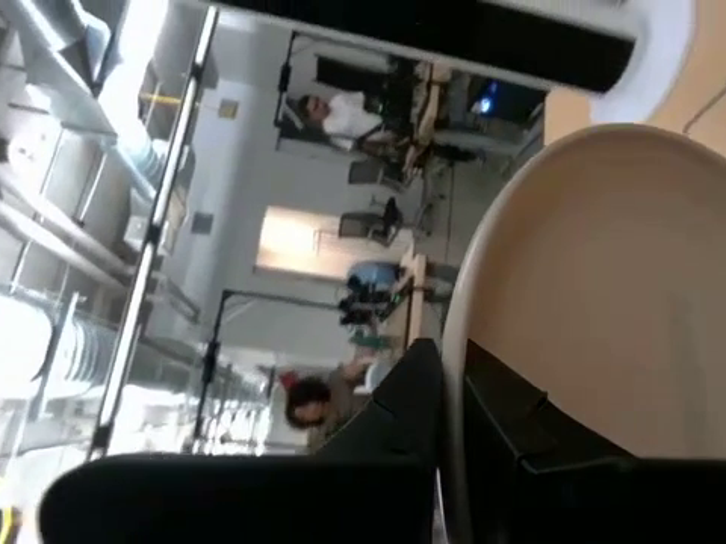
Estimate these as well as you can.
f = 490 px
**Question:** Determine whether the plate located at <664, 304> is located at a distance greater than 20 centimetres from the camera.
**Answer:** No

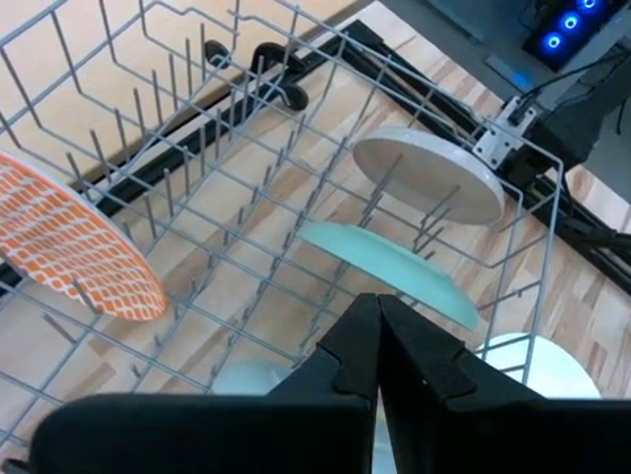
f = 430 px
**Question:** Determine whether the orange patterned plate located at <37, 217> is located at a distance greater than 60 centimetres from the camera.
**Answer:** No

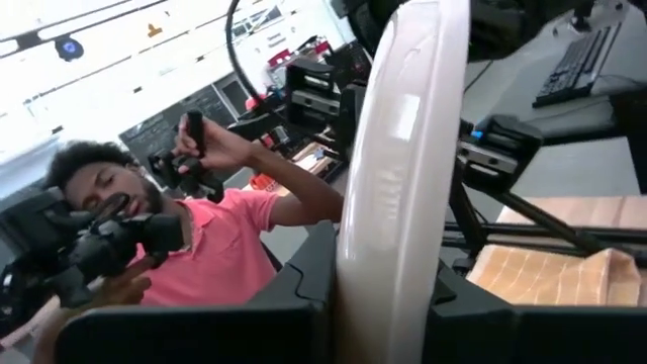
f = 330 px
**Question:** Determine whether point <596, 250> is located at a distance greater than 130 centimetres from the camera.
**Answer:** No

